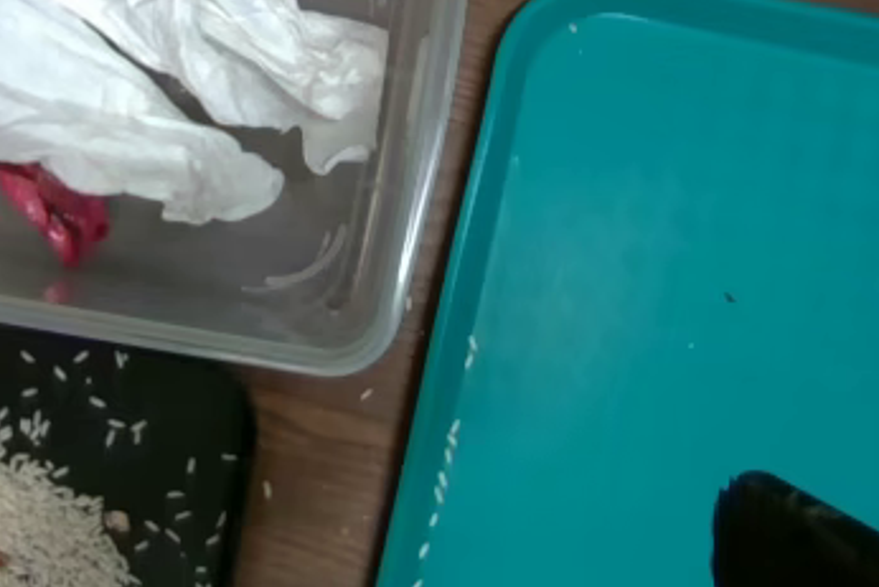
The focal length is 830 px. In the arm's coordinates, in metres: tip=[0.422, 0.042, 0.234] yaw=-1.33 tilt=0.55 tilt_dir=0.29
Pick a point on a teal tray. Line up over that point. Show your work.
Teal tray: pixel (793, 263)
Spot straight below the gripper: (334, 378)
Gap right in the image ~ 0.180 m
Gap up in the image ~ 0.036 m
Image right, in the arm's axes = (cos(yaw), sin(yaw)) = (cos(-1.33), sin(-1.33)) = (0.238, -0.971)
Image up, in the arm's axes = (-sin(yaw), cos(yaw)) = (0.971, 0.238)
Move = gap right * image right + gap up * image up = 0.180 * (0.238, -0.971) + 0.036 * (0.971, 0.238) = (0.078, -0.166) m
New position = tip + move = (0.422, 0.042) + (0.078, -0.166) = (0.500, -0.124) m
Distance to move = sqrt(0.078**2 + (-0.166)**2) = 0.183 m
Lined up to begin with (within 0.02 m)? 0.183 >= 0.02, so no
